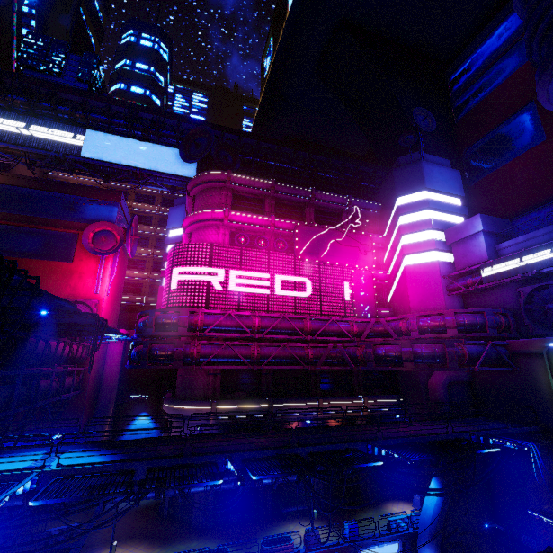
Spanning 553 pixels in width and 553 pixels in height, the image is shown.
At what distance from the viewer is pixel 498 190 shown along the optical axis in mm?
33637

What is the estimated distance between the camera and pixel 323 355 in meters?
25.8

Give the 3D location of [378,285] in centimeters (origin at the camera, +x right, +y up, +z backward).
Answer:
(1235, -109, -3488)

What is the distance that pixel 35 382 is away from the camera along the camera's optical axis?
1900 cm

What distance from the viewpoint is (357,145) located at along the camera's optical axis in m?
69.9

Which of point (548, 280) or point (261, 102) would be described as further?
point (261, 102)

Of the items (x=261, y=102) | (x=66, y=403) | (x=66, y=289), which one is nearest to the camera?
(x=66, y=403)

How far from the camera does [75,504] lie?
1290cm

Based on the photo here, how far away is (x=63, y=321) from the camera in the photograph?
1635cm

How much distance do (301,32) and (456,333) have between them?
5259cm

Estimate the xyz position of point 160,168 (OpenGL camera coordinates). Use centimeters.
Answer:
(-1457, 1356, -3621)

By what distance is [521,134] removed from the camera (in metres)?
32.0

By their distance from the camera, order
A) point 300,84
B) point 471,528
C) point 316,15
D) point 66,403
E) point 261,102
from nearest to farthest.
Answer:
point 471,528 < point 66,403 < point 316,15 < point 300,84 < point 261,102

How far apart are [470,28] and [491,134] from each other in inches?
955

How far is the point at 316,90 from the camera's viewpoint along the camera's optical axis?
55.9 meters

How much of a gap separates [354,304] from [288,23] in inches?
2159

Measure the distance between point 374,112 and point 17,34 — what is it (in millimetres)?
82062

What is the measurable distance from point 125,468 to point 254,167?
39.0 metres

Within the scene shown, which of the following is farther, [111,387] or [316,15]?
[316,15]

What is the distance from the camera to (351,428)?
19554 millimetres

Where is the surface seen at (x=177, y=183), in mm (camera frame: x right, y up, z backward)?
(-13138, 12312, -38296)

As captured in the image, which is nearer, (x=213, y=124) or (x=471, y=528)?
(x=471, y=528)

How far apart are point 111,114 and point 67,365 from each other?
30087mm
